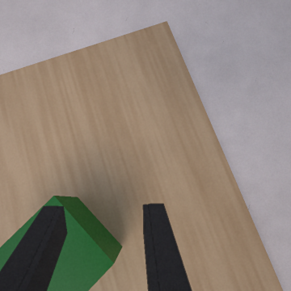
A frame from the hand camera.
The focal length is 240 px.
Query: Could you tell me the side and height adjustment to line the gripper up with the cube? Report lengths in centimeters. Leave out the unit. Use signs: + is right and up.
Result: (-1.6, -3.3)
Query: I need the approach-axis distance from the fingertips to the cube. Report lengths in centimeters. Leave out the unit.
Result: 2.0
